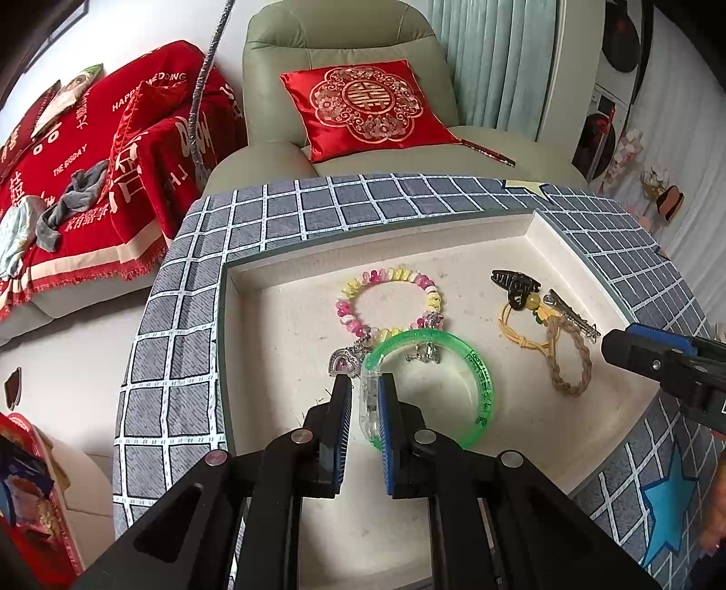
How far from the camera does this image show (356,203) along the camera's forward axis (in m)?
0.287

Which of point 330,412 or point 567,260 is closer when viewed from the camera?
point 330,412

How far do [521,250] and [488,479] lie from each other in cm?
24.1

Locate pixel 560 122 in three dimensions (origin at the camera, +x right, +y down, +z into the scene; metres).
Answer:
(0.741, -0.716, 0.691)

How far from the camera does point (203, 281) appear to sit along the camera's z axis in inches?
8.56

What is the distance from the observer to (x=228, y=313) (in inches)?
6.42

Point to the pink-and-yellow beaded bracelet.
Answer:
[389,297]

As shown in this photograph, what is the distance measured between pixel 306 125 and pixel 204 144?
40.8 cm

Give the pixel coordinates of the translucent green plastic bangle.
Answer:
[482, 375]

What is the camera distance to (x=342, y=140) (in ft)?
1.952

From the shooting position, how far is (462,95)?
0.876m

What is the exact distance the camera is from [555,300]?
19.1 cm

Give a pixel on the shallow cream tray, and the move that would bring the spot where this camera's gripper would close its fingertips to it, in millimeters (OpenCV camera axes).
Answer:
(281, 326), offset (-58, -24, 54)

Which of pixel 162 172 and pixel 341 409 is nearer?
pixel 341 409

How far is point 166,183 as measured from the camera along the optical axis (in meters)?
0.498

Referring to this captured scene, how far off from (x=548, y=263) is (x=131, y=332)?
121.5 cm

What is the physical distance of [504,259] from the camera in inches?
9.08

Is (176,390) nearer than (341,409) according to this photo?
No

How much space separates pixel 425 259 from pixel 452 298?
1.74 inches

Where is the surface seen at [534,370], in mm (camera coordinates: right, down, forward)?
(115, 41, 164)
